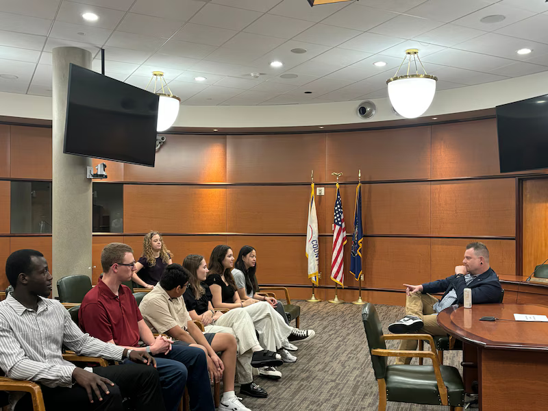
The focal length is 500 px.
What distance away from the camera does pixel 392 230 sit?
8836 mm

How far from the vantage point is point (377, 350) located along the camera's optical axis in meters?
3.18

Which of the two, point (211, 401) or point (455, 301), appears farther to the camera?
point (455, 301)

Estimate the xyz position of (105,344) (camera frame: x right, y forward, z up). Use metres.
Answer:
(-1.05, 3.14, -0.86)

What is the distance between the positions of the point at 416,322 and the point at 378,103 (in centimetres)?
528

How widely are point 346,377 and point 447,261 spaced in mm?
4164

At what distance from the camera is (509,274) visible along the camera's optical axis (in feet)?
25.1

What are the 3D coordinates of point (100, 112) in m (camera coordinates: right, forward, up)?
(-1.84, 5.36, 0.99)

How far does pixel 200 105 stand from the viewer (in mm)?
9070

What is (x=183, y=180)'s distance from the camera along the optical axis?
946 cm

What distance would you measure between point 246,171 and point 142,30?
4.31 m

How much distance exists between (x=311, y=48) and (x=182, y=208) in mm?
4435

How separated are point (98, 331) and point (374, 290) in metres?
6.44

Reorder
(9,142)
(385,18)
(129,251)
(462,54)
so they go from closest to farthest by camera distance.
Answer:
(129,251) → (385,18) → (462,54) → (9,142)

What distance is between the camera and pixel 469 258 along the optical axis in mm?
4309

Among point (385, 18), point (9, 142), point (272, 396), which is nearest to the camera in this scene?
point (272, 396)

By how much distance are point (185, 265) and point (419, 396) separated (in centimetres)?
227

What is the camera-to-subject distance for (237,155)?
955 cm

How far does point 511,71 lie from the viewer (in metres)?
6.93

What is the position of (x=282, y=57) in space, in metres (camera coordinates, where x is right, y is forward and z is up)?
(0.11, 6.45, 1.89)

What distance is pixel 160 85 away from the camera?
25.6 feet

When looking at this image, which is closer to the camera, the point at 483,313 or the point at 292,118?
the point at 483,313

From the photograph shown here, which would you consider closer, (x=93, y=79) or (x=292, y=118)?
(x=93, y=79)
